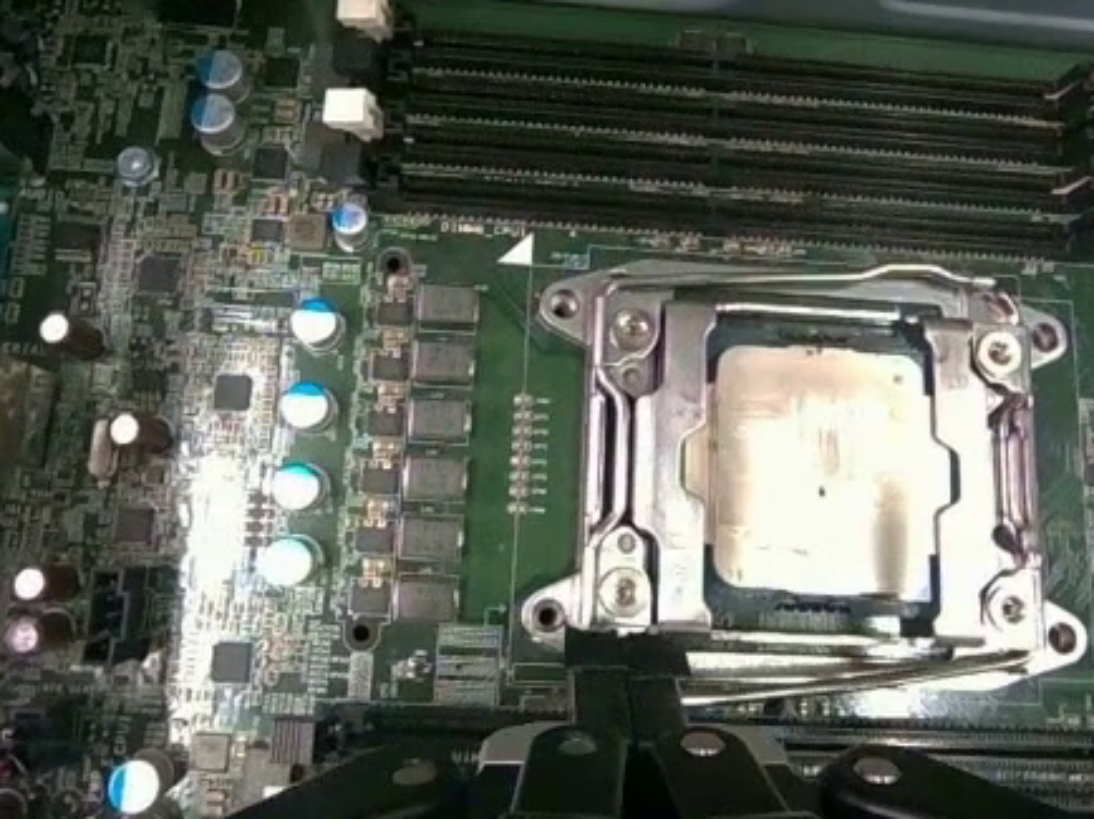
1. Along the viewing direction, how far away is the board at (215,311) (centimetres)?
18.5
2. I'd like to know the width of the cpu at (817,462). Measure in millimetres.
45
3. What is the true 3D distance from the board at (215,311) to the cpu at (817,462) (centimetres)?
11.4
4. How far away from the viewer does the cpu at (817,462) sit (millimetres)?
179
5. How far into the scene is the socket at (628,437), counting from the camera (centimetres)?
18.2
